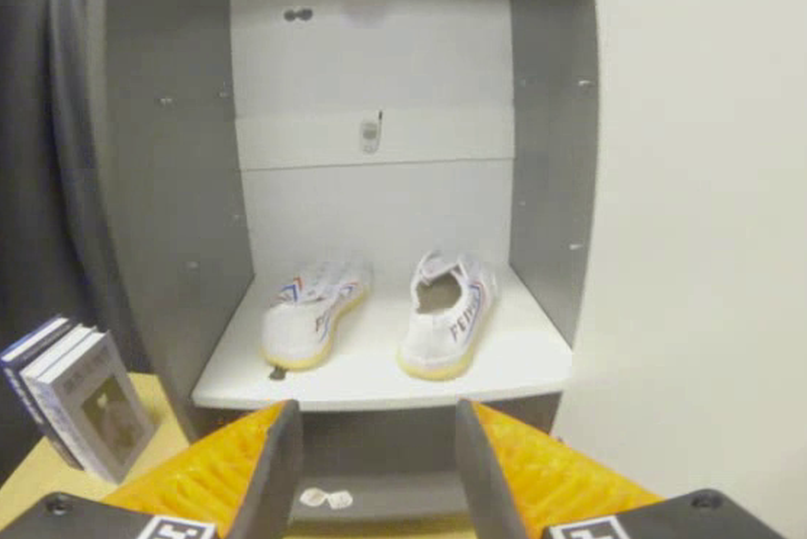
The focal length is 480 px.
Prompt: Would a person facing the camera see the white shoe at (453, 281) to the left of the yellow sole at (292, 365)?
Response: Yes

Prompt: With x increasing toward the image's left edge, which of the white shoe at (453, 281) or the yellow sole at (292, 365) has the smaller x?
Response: The white shoe

